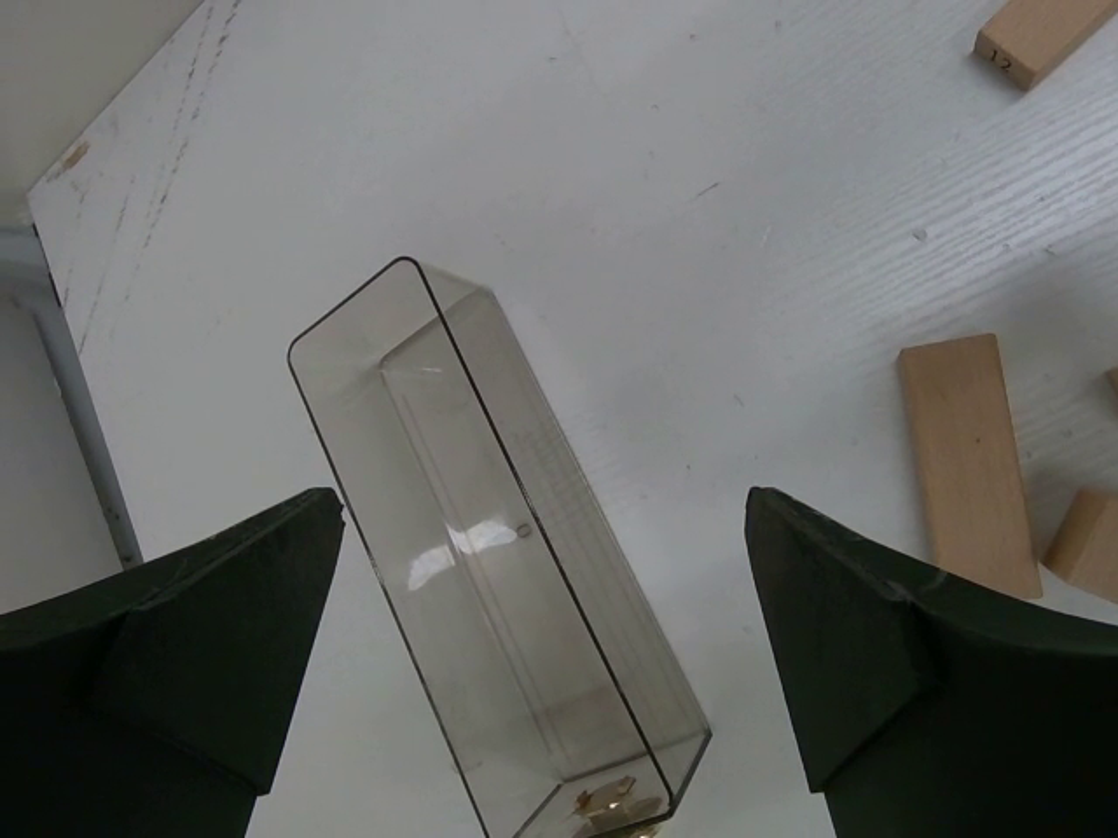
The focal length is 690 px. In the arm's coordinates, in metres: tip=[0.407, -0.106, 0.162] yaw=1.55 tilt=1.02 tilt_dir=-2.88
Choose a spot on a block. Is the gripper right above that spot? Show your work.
Block: at (956, 402)
Spot straight below the gripper: (698, 487)
Gap right in the image ≈ 0.093 m
Gap up in the image ≈ 0.029 m
Image right, in the arm's axes = (cos(yaw), sin(yaw)) = (cos(1.55), sin(1.55)) = (0.021, 1.000)
Image up, in the arm's axes = (-sin(yaw), cos(yaw)) = (-1.000, 0.021)
Move = gap right × image right + gap up × image up = 0.093 × (0.021, 1.000) + 0.029 × (-1.000, 0.021) = (-0.027, 0.094) m
Target = tip + move = (0.407, -0.106) + (-0.027, 0.094) = (0.380, -0.012) m
Length of the move = √((-0.027)² + 0.094²) = 0.098 m
Lined up (within 0.02 m)? 0.098 ≥ 0.02, so no
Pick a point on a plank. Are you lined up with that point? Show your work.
Plank: at (1080, 557)
Spot straight below the gripper: (698, 487)
Gap right in the image ≈ 0.123 m
Gap up in the image ≈ -0.021 m
Image right, in the arm's axes = (cos(yaw), sin(yaw)) = (cos(1.55), sin(1.55)) = (0.021, 1.000)
Image up, in the arm's axes = (-sin(yaw), cos(yaw)) = (-1.000, 0.021)
Move = gap right × image right + gap up × image up = 0.123 × (0.021, 1.000) + (-0.021) × (-1.000, 0.021) = (0.024, 0.123) m
Target = tip + move = (0.407, -0.106) + (0.024, 0.123) = (0.431, 0.017) m
Length of the move = √(0.024² + 0.123²) = 0.125 m
Lined up (within 0.02 m)? 0.125 ≥ 0.02, so no
